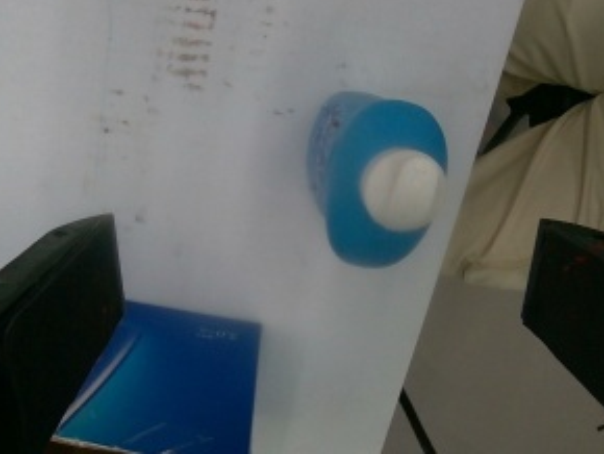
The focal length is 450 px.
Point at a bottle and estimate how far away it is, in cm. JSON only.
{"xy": [375, 178], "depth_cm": 17.9}
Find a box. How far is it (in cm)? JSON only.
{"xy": [167, 392], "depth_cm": 29.4}
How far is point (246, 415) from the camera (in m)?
0.287
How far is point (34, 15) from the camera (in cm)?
34.2
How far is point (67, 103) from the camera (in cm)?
35.6
